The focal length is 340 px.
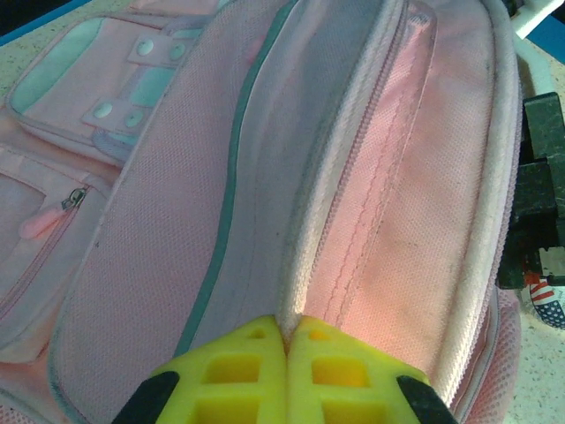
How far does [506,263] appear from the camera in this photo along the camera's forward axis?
0.468ft

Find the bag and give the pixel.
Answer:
(221, 177)

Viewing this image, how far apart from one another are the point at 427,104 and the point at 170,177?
0.13 metres

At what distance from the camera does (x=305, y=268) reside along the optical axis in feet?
0.29

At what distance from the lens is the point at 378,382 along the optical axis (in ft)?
0.20

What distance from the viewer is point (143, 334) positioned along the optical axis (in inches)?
6.23

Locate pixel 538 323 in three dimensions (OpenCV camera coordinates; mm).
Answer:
(219, 96, 290)

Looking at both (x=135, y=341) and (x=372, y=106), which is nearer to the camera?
(x=372, y=106)

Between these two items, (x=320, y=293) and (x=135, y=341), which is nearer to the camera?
(x=320, y=293)

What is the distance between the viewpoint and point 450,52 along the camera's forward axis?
124 millimetres

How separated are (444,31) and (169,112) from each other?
141 millimetres

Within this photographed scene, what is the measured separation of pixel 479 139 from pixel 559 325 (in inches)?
10.11

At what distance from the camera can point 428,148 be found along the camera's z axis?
0.376ft

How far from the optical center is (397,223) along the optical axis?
0.11 meters

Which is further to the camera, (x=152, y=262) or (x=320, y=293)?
(x=152, y=262)

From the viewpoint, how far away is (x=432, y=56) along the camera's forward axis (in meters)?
0.12

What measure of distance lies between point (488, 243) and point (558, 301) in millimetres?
236

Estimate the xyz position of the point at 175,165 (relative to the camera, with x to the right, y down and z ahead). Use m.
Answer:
(-0.057, -0.024, 0.183)
